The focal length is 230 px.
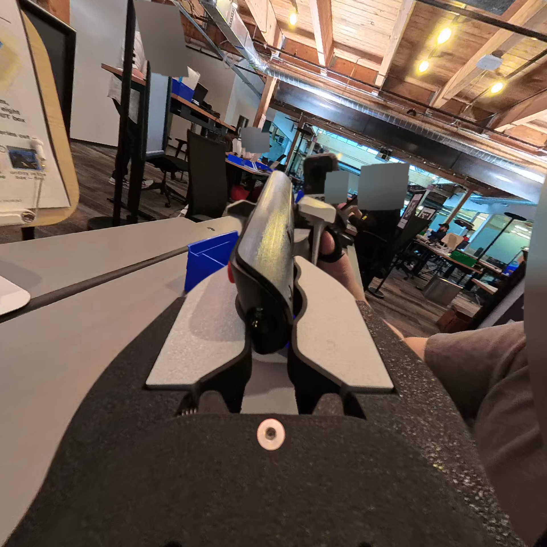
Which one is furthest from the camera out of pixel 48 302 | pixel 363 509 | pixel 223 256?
pixel 223 256

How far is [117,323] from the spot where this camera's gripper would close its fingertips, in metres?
0.327

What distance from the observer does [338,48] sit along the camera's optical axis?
4.629m

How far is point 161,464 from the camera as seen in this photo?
45mm

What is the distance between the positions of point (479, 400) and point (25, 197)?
0.634 m

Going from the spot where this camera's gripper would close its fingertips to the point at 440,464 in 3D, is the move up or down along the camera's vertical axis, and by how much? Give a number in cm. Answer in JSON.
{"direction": "down", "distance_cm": 4.8}

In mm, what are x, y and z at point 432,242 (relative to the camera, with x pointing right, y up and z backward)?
(3174, 623, -4587)

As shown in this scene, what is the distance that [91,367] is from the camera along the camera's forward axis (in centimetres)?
28.2

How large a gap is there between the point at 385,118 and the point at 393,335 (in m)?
6.373

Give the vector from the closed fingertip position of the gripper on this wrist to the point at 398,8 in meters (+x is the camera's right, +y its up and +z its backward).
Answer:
(1.748, 3.700, -3.073)

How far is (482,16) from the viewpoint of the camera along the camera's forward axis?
7.368 ft

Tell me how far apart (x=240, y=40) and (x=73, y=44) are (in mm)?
5219

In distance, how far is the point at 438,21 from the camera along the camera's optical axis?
10.115ft

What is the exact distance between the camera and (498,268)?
4.434 m

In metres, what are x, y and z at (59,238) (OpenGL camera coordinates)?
(-0.442, 0.073, -0.475)

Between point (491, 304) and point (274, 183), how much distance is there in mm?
836

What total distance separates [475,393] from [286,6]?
6.405 meters

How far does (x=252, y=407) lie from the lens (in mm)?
318

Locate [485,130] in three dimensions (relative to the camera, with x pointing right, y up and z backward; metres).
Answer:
(4.091, 2.750, -4.427)

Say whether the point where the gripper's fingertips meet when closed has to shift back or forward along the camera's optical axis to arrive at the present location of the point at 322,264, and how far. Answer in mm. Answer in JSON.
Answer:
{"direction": "forward", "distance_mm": 148}

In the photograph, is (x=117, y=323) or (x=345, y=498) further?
(x=117, y=323)

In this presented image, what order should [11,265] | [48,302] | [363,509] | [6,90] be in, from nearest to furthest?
[363,509] → [6,90] → [48,302] → [11,265]

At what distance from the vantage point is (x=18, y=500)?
179mm

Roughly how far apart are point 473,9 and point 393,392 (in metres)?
4.204

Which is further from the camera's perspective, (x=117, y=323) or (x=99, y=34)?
(x=99, y=34)

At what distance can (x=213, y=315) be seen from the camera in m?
0.085

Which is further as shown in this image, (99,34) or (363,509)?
(99,34)
